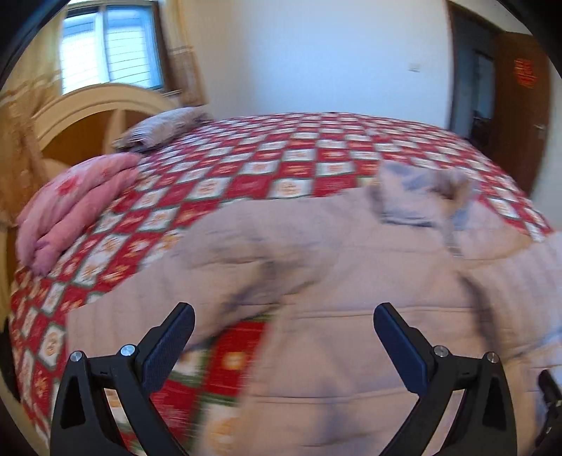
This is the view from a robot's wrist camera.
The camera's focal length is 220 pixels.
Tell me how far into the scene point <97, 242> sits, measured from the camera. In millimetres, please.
375
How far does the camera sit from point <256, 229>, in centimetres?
25.9
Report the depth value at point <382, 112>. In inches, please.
64.8
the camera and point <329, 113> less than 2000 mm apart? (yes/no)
yes
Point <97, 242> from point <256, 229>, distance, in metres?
0.428
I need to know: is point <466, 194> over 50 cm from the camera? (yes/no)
no
